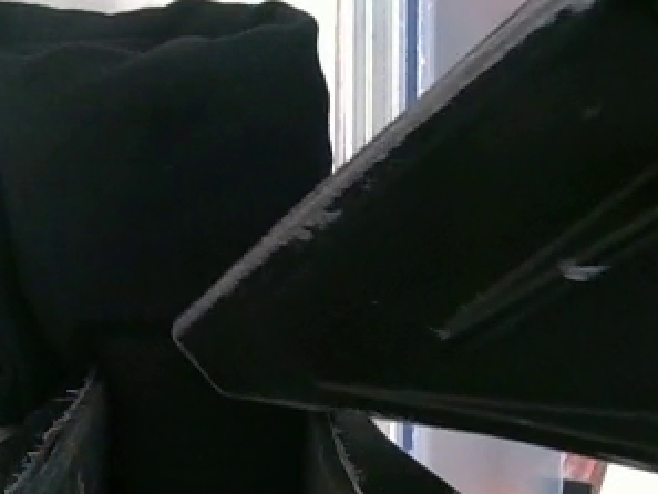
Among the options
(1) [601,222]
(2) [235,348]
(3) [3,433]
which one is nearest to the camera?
(1) [601,222]

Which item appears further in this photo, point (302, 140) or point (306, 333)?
point (302, 140)

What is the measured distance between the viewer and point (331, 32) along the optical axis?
0.27m

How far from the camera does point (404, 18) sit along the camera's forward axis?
0.33 meters

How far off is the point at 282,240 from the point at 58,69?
0.153ft

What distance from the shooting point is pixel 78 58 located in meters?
0.13

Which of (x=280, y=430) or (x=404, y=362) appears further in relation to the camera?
(x=280, y=430)

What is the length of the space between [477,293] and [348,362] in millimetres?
19

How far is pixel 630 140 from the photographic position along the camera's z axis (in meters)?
0.09

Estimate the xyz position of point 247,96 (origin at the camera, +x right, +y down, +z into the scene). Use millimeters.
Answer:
(-12, -22, 128)

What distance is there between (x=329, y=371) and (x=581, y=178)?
3.9 centimetres

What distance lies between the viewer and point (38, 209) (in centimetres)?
12.6

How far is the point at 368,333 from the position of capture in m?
0.11

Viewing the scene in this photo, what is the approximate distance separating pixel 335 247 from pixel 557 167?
2.7 cm

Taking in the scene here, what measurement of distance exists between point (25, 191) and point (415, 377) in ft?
0.21

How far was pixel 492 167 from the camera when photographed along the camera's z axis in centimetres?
9.7

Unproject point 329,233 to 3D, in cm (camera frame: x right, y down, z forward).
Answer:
(0.0, -0.2, 10.4)

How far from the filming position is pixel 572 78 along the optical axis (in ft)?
0.30

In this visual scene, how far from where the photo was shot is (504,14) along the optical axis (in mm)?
493

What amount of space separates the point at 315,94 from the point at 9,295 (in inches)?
2.22

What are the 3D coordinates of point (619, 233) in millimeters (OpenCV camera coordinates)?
(31, -1, 95)

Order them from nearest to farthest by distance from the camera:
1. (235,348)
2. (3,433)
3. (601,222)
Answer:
(601,222) < (235,348) < (3,433)

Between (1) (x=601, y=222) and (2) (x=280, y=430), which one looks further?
(2) (x=280, y=430)
